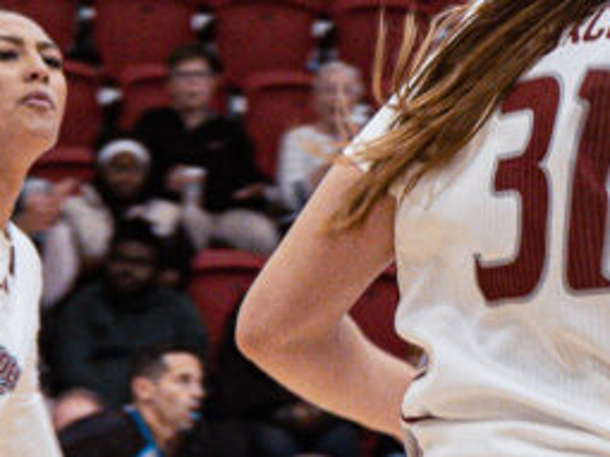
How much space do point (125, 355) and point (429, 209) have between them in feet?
20.0

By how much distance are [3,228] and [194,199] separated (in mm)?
5355

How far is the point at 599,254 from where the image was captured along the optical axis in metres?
2.11

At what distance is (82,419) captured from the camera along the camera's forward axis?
664 centimetres

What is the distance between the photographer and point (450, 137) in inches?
87.8

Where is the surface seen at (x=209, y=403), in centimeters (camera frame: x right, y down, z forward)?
(-33, 61, 821)

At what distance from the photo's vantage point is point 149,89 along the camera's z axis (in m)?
10.8

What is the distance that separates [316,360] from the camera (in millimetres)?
2457

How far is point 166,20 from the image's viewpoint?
12.2 m

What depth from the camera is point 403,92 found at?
7.62ft

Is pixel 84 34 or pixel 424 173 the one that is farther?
pixel 84 34

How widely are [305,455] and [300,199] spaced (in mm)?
1875

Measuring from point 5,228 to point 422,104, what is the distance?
215 centimetres

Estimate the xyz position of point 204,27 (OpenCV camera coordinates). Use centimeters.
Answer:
(-54, -109, 1264)

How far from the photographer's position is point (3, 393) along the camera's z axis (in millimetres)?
4111

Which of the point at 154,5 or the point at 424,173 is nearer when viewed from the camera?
the point at 424,173

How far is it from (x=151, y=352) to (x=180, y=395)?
0.26 m

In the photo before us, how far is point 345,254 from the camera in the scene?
7.74 feet

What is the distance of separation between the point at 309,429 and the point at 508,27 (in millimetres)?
5990

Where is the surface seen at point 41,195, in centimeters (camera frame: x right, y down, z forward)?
(-97, -13, 871)
